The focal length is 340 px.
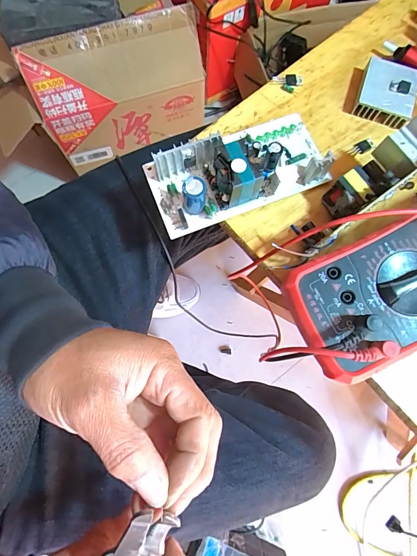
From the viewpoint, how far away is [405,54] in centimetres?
30.8

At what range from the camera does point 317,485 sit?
15.65 inches

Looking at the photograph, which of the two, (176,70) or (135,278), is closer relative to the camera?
(135,278)

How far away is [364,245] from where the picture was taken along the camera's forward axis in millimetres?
236

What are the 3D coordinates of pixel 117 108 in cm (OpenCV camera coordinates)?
(-17.2, -31.9, 62.8)

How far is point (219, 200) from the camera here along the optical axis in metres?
0.274

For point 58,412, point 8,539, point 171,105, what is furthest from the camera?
point 171,105

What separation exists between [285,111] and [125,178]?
7.04 inches

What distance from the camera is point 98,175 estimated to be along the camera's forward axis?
1.249 feet

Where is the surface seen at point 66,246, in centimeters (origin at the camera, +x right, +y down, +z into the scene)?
(-15.2, -3.4, 35.9)

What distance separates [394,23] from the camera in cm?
33.9

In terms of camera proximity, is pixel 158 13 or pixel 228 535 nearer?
pixel 158 13

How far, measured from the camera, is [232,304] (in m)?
0.822

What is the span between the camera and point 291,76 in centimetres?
31.5

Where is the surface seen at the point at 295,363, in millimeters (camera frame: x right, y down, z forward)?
(206, 201, 800)

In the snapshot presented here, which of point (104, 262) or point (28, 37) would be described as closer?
point (104, 262)

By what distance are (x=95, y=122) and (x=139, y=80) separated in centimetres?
11.7

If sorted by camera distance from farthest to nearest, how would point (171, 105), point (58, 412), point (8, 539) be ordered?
point (171, 105)
point (8, 539)
point (58, 412)

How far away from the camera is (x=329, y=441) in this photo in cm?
41.5

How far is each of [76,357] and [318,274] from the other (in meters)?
0.165

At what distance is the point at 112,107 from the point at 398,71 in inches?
19.44

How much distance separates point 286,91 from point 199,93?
0.409m

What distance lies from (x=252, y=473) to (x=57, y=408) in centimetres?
27.2
